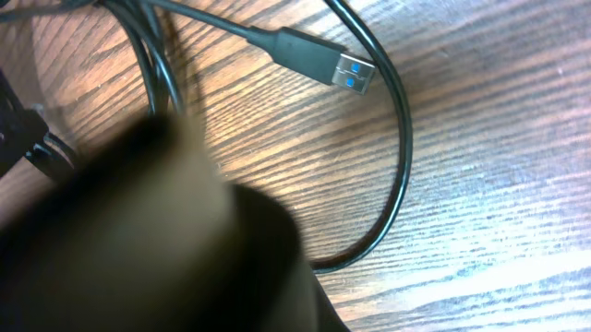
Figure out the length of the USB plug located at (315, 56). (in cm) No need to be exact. 5
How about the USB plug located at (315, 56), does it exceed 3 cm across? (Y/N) N.
